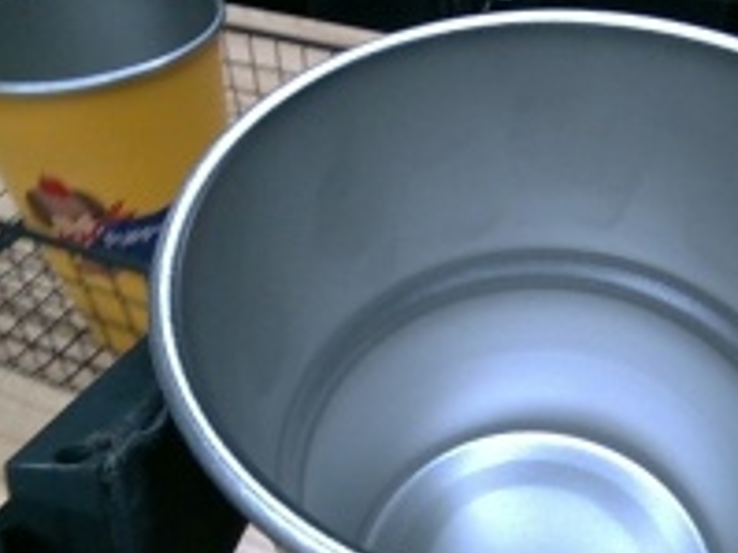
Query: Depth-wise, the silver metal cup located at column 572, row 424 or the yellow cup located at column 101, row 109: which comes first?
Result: the silver metal cup
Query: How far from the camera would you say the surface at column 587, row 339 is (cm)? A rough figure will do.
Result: 11 cm
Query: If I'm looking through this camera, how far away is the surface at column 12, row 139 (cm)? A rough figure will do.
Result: 24 cm
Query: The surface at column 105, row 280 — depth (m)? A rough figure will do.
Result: 0.27 m
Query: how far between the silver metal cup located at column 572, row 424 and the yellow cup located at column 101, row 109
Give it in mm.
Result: 165 mm
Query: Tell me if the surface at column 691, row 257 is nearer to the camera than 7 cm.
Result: no
